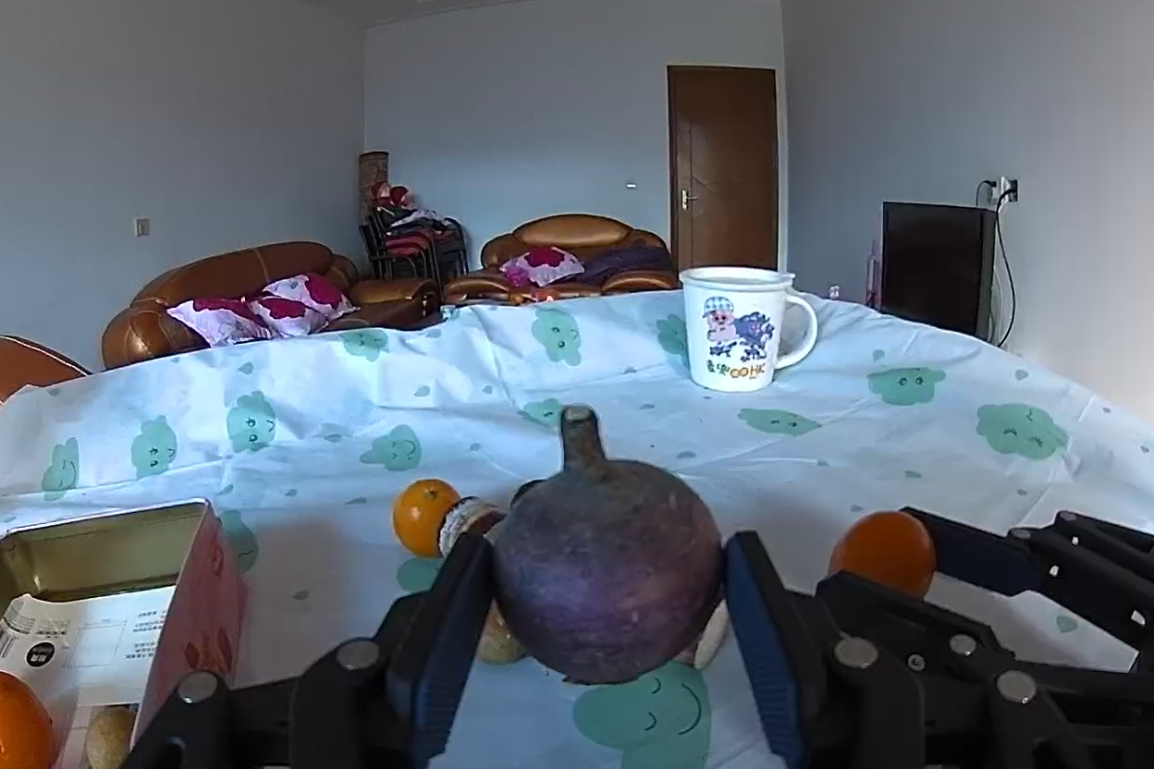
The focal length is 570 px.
width of the dark purple round fruit at [610, 552]:
4.5 cm
farthest of the white cartoon-printed mug at [733, 306] and the dark purple round fruit at [610, 552]:
the white cartoon-printed mug
